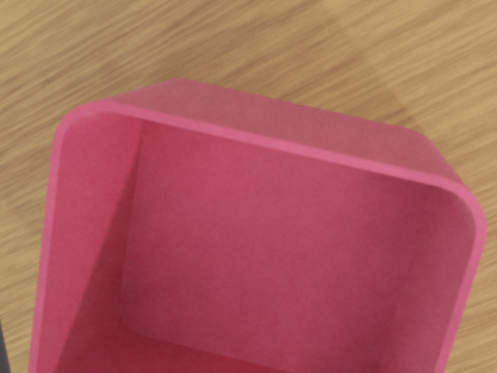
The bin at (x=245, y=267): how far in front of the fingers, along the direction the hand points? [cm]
7.3
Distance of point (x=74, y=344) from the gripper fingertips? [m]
0.085
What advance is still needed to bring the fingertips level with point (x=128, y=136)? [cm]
6.9
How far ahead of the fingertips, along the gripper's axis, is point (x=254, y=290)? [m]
0.072
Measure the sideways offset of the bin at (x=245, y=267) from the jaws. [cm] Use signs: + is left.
1.7
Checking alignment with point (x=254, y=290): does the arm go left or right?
left
